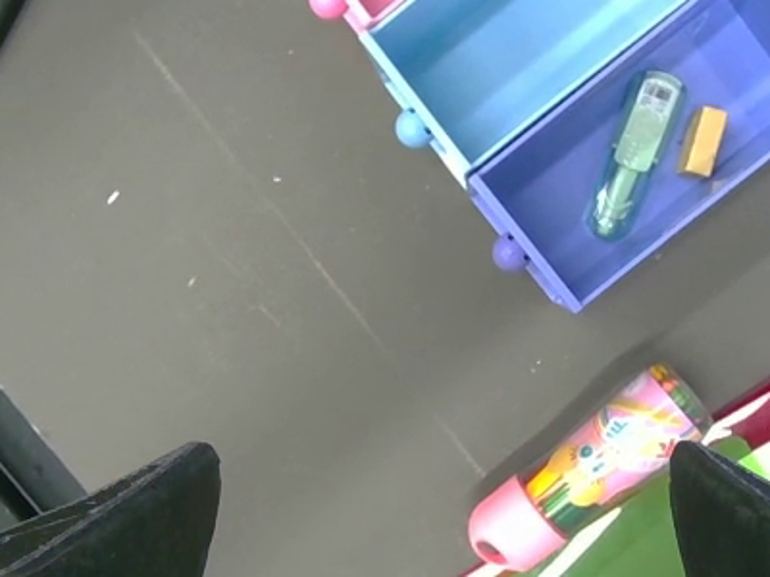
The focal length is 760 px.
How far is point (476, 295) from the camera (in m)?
0.403
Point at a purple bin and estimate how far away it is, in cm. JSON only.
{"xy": [763, 50], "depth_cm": 38.2}
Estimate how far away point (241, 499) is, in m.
0.417
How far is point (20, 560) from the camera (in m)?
0.087
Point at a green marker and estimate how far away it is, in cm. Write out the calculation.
Pixel: (657, 104)
Endpoints: (600, 238), (669, 75)
Apparent size = √((669 − 600)² + (238 − 75)²) = 177 px
Actual size ≈ 8.6 cm
Depth = focal length × actual size ÷ apparent size = 760 × 8.6 ÷ 177 = 36.9 cm
